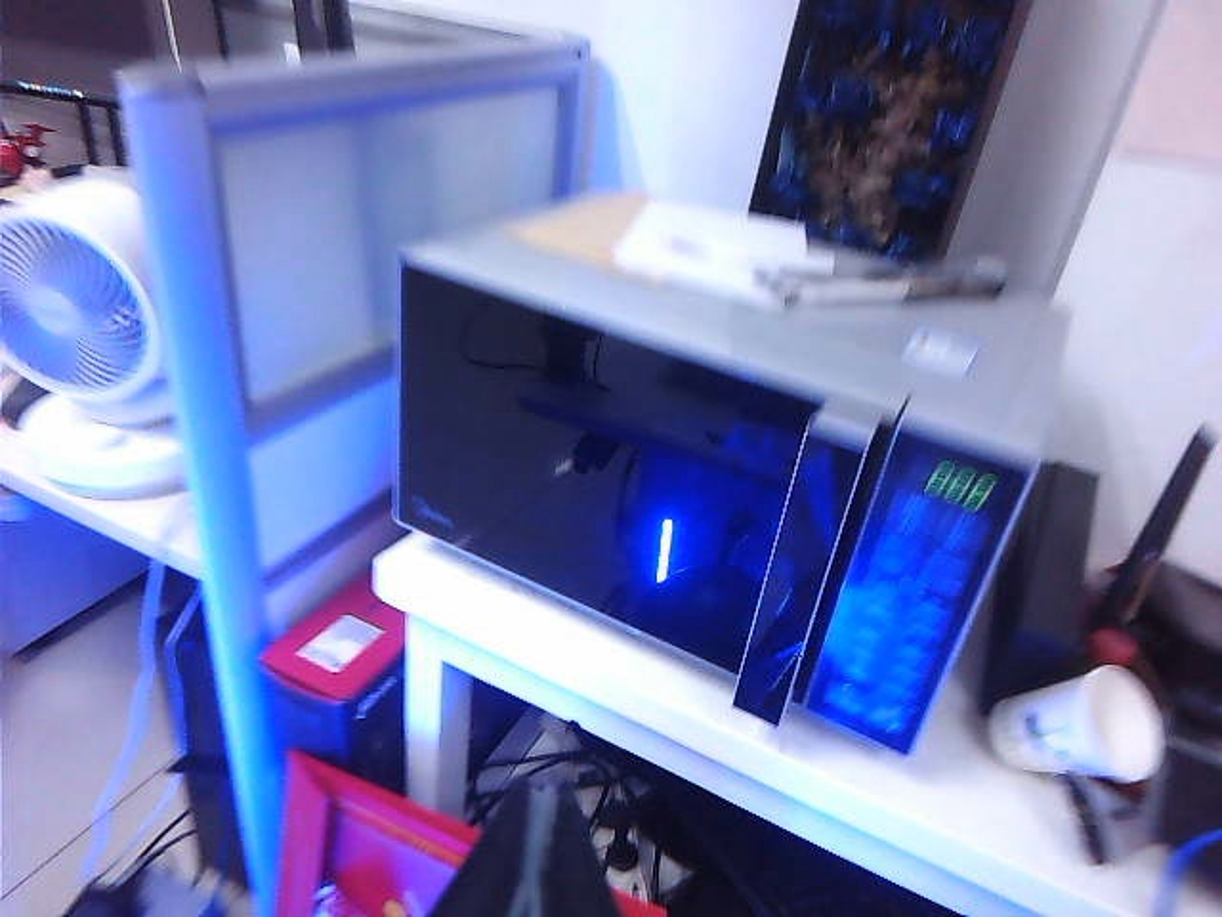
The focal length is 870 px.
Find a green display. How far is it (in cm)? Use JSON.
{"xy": [951, 482], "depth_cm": 50.4}
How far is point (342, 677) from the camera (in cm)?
84.0
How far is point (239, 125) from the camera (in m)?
0.652
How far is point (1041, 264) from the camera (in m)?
0.984
